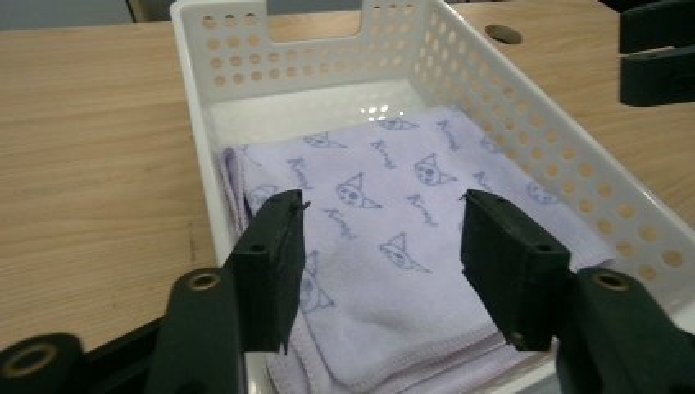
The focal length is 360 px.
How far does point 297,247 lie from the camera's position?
91 millimetres

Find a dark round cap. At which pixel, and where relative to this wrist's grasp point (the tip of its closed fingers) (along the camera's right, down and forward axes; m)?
(502, 33), offset (0.188, -0.216, 0.338)

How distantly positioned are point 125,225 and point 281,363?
14.4cm

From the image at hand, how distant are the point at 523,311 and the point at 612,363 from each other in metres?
0.022

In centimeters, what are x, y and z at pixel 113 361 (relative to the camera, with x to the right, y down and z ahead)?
(-4.1, 2.9, 6.2)

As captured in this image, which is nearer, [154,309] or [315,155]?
[154,309]

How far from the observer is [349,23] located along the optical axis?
16.45 inches

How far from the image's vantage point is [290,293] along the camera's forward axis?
85mm

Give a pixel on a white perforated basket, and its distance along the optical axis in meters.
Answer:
(526, 123), 0.236 meters

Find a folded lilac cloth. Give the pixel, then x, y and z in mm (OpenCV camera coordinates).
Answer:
[402,230], at (32, 19, 207)

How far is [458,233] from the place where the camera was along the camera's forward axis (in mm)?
214

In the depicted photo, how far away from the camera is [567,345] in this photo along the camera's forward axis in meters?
0.068

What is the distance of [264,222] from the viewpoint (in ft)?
0.277

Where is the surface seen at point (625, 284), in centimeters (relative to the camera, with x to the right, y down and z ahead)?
(5.1, 1.6, 6.5)

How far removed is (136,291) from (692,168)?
468mm

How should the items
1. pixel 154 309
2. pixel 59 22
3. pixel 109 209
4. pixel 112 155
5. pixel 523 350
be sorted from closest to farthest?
pixel 523 350
pixel 154 309
pixel 109 209
pixel 112 155
pixel 59 22

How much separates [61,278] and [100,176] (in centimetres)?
7.5

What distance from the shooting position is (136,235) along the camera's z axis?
220mm

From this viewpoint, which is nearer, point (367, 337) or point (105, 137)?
point (367, 337)

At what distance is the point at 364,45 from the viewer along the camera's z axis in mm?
311
